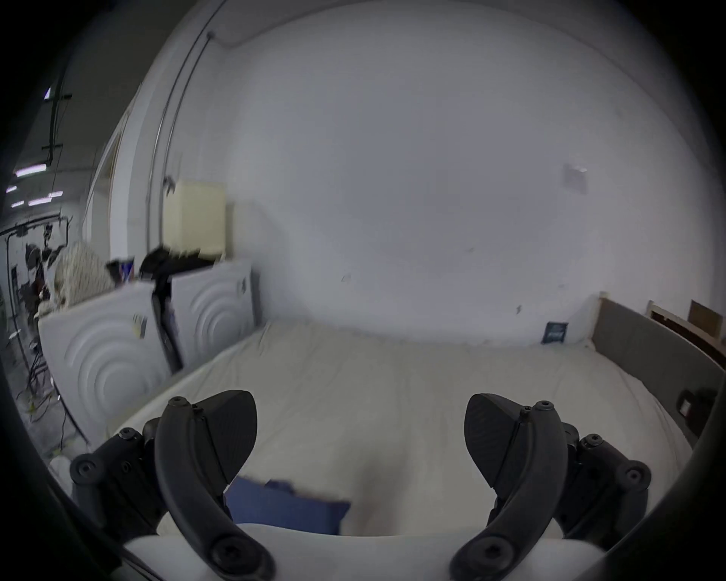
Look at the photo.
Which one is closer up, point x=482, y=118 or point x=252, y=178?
point x=482, y=118
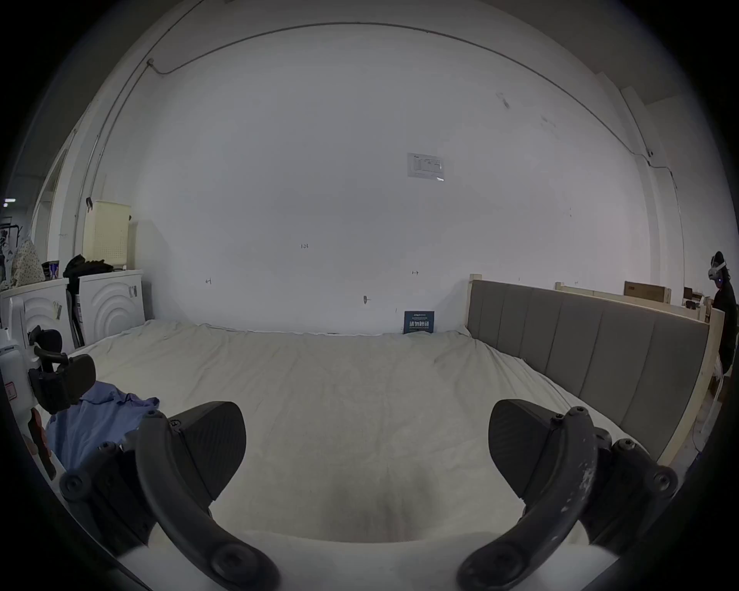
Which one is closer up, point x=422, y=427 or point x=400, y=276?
point x=422, y=427
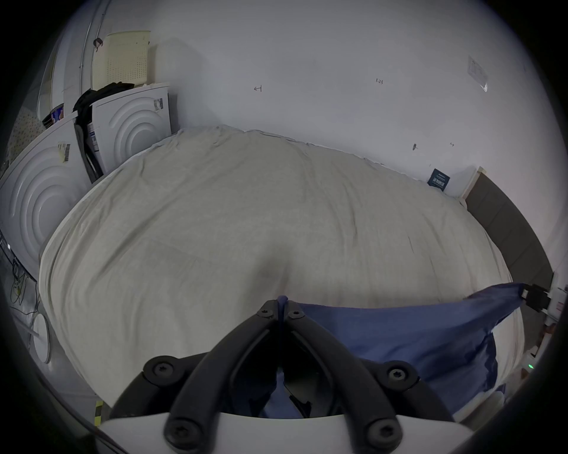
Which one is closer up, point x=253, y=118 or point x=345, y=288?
point x=345, y=288
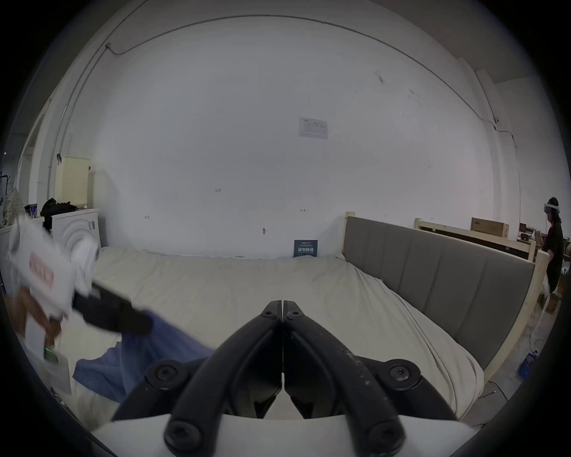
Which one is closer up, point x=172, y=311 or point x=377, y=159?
point x=172, y=311
